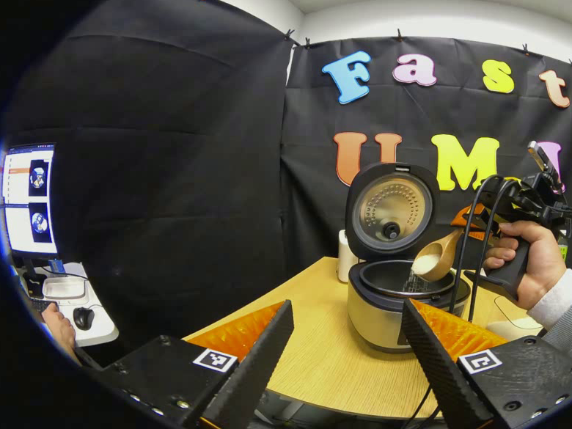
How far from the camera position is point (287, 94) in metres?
1.12

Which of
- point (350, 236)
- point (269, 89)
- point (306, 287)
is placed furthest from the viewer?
point (269, 89)

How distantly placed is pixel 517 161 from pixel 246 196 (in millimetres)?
1309

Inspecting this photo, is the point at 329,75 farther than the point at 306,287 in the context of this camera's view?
Yes

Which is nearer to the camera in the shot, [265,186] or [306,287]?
[306,287]

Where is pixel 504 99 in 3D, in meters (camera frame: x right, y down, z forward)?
(1.027, -0.673, 0.631)

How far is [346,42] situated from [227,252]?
1.39m

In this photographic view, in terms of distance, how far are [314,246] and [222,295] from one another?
20.74 inches

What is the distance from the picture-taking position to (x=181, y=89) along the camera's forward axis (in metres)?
0.73

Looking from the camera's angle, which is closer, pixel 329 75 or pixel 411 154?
pixel 411 154

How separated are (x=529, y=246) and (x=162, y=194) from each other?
96.5 cm

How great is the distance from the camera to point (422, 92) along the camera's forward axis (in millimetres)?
852

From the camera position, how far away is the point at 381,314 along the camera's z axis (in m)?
0.33

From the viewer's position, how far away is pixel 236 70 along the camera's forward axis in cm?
86.9

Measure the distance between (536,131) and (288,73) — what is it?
4.609ft

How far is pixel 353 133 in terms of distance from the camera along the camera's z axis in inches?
40.77

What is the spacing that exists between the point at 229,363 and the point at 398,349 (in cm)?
39.6

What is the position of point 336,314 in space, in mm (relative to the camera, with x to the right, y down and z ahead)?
(108, 281, 522)

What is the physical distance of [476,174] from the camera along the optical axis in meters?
0.80

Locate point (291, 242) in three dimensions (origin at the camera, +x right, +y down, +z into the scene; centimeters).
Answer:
(2.5, 16.0, 119.1)

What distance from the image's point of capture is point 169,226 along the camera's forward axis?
0.80m

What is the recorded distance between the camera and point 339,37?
3.250 feet

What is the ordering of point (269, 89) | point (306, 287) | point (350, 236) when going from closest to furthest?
1. point (350, 236)
2. point (306, 287)
3. point (269, 89)
